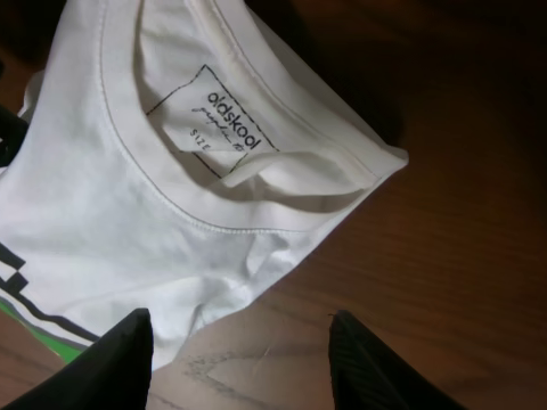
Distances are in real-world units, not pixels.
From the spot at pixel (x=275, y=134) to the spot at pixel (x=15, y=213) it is 5 in.
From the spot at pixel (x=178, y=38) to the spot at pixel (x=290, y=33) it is 3 in.
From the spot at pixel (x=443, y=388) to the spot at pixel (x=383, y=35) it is 9 in.
